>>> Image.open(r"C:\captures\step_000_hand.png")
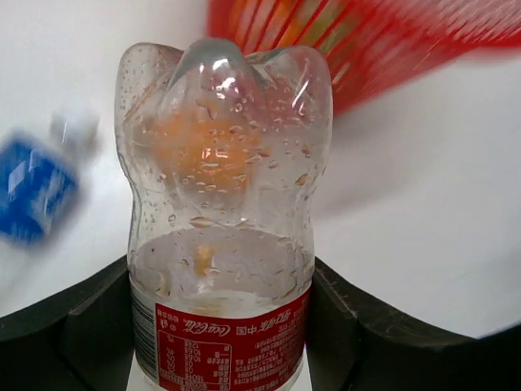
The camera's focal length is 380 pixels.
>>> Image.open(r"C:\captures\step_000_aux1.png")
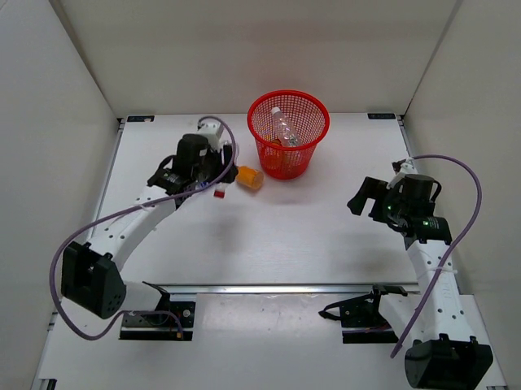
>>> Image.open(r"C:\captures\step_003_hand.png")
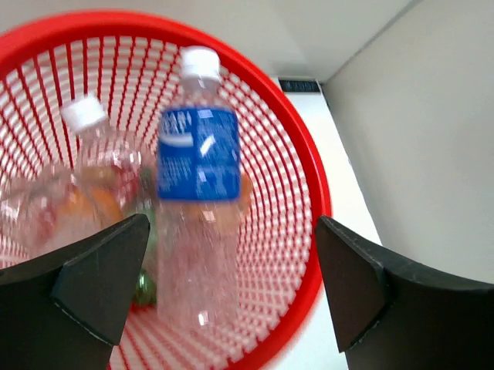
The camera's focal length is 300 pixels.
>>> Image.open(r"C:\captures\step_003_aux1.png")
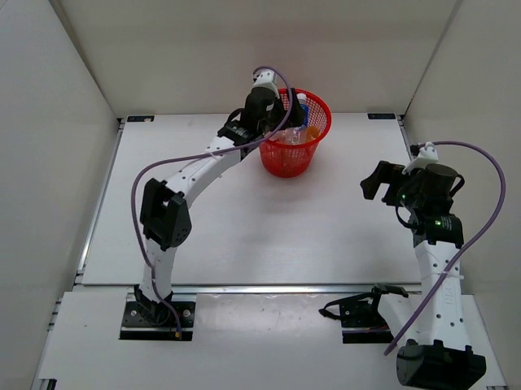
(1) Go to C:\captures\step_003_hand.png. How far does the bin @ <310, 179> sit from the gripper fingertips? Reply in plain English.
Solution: Something like 16.0 cm.
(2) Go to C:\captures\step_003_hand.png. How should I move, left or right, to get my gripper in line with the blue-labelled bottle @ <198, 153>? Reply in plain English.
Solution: It's left for the blue-labelled bottle @ <198, 153>.
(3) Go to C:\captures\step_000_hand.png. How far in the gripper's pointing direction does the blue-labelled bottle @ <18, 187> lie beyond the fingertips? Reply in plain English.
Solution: Estimated 10.3 cm.
